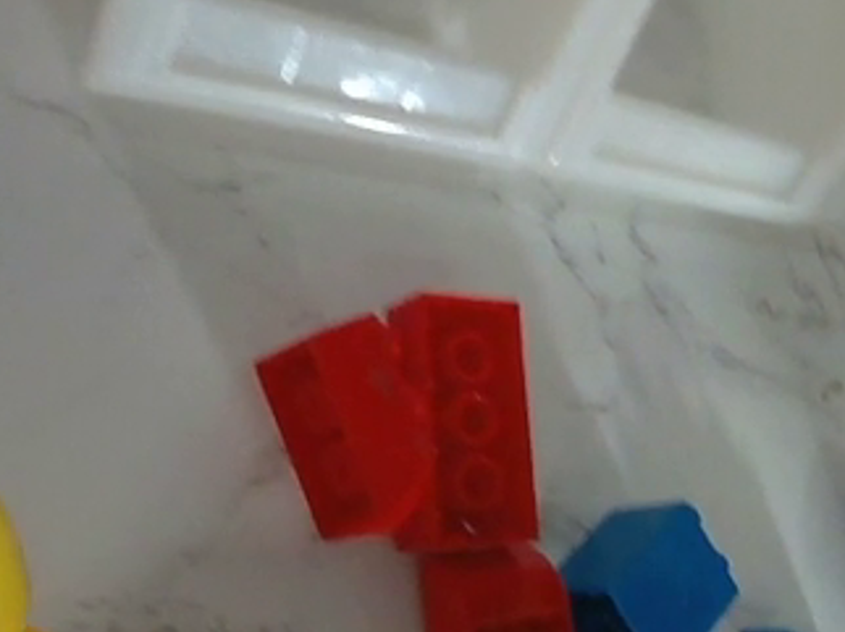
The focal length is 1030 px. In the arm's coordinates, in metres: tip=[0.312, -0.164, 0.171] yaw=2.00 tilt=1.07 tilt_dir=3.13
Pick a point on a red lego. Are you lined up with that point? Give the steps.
Red lego: at (347, 407)
Spot straight below the gripper: (66, 611)
Error right in the picture ≈ 0.045 m
Error up in the picture ≈ 0.044 m
Picture right, in the arm's axes = (cos(yaw), sin(yaw)) = (cos(2.00), sin(2.00)) = (-0.416, 0.909)
Picture up, in the arm's axes = (-sin(yaw), cos(yaw)) = (-0.909, -0.416)
Move = error right × picture right + error up × picture up = 0.045 × (-0.416, 0.909) + 0.044 × (-0.909, -0.416) = (-0.059, 0.023) m
Target = tip + move = (0.312, -0.164) + (-0.059, 0.023) = (0.253, -0.141) m
Length of the move = √((-0.059)² + 0.023²) = 0.063 m
Lined up (within 0.02 m)? 0.063 ≥ 0.02, so no
